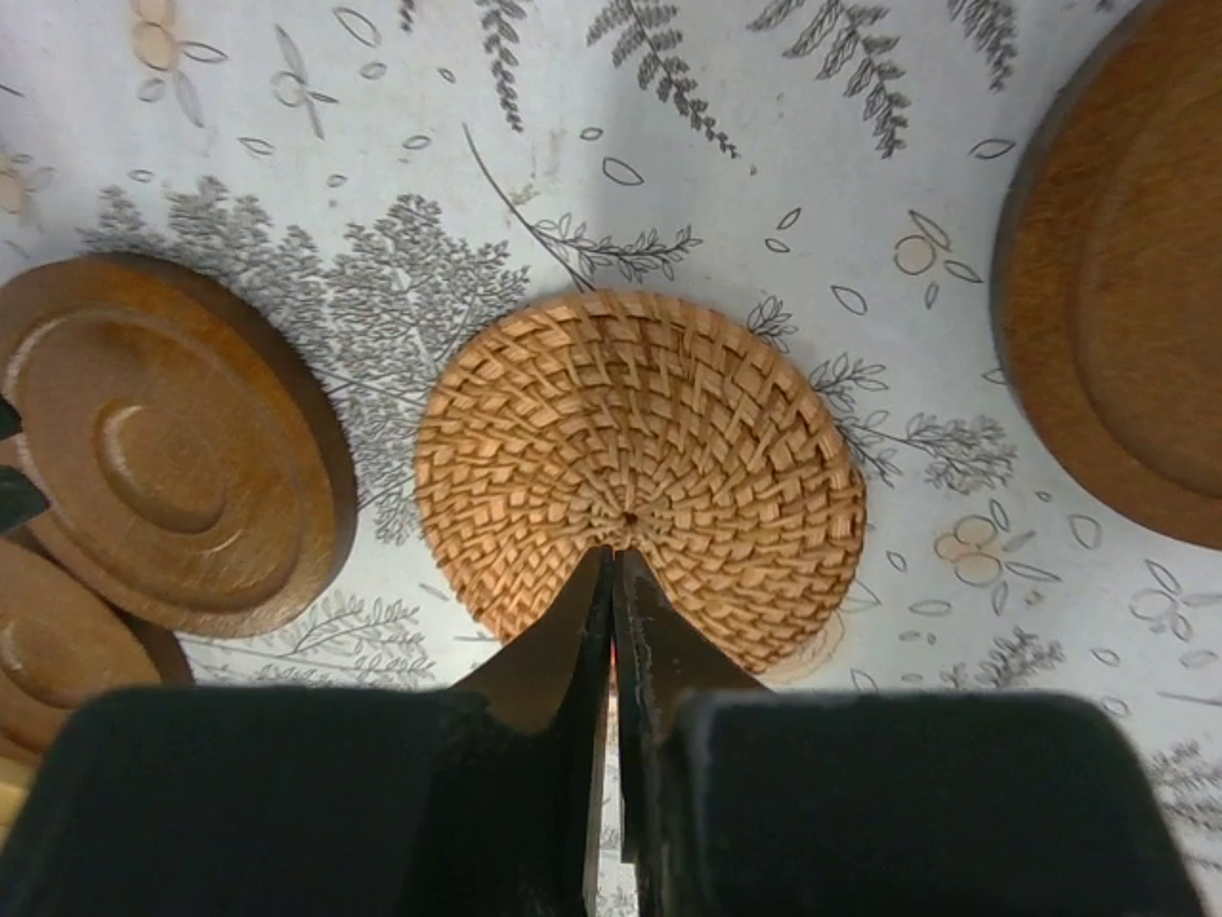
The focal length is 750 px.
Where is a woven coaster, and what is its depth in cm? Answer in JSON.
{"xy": [604, 419], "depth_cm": 16.6}
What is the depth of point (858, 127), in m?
0.13
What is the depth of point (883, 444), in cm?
15.9
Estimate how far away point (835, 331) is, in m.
0.15
